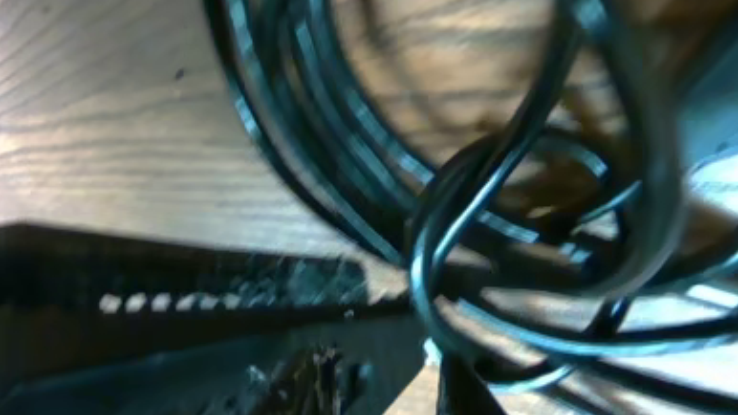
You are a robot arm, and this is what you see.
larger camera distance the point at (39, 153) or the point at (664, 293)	The point at (39, 153)
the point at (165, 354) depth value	94 mm
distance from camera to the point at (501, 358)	158 mm
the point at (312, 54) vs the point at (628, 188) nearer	The point at (628, 188)
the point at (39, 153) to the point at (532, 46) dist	218 mm
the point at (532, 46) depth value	110 mm
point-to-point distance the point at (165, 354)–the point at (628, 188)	81 mm
